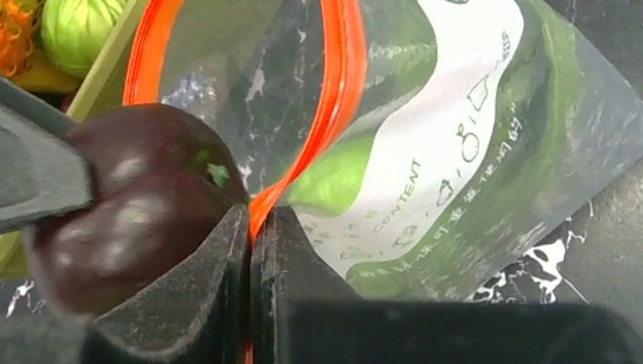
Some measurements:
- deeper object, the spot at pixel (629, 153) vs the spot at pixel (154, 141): The spot at pixel (629, 153)
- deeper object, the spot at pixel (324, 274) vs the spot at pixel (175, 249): The spot at pixel (175, 249)
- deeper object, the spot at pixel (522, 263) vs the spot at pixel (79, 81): The spot at pixel (79, 81)
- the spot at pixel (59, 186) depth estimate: 5.5 inches
